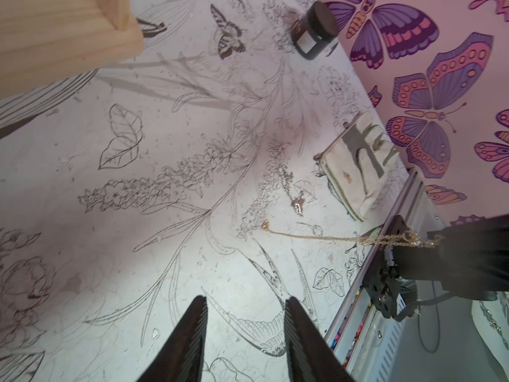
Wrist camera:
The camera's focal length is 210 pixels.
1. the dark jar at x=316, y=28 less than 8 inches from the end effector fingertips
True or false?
false
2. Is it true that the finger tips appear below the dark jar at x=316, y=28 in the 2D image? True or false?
true
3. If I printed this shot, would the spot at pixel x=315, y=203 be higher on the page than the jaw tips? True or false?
true
